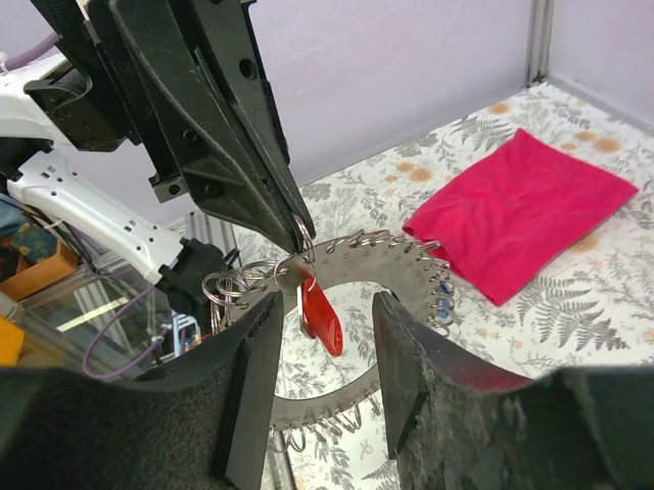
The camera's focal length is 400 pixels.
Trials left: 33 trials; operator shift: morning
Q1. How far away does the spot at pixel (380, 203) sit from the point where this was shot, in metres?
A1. 0.703

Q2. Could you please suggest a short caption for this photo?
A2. Robot grippers above a patterned table

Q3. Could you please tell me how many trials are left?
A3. There are 33 trials left.

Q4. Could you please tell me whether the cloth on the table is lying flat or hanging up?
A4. The cloth is lying flat on the table.

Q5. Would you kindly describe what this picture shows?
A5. A black robot gripper reaches down to a flat metal ring edged with wire loops, with a small red piece hanging by it, while another gripper's dark fingers are in the foreground and a pinkish-red cloth lies on a leaf-patterned surface.

